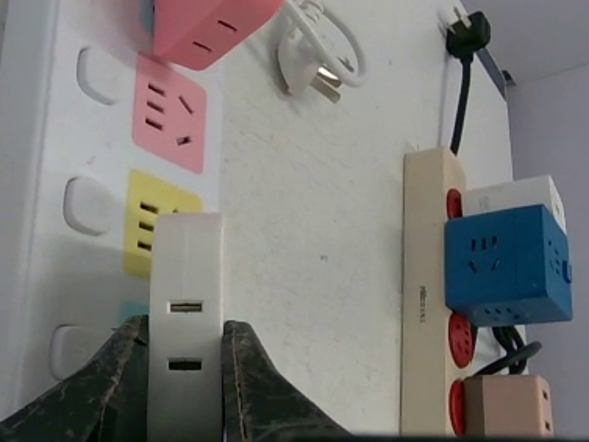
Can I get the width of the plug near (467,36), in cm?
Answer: 4cm
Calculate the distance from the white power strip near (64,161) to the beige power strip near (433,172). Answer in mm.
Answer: 325mm
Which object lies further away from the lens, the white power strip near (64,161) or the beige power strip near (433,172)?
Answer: the beige power strip
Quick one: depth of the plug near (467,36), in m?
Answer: 0.55m
